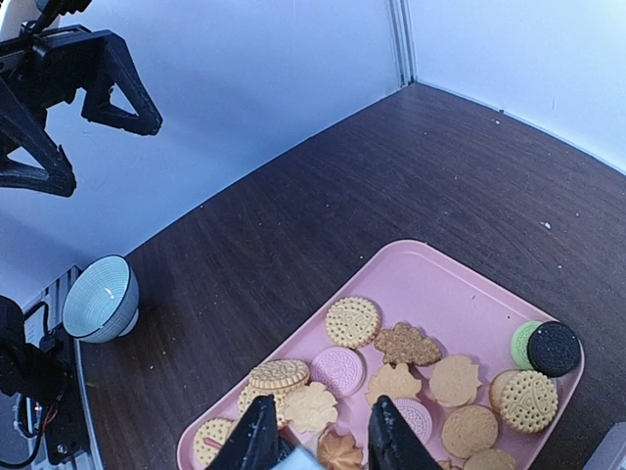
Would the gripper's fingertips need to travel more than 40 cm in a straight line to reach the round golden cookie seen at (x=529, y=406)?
No.

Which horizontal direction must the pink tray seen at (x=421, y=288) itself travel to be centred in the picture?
Left.

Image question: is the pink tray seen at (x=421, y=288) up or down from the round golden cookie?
Up.

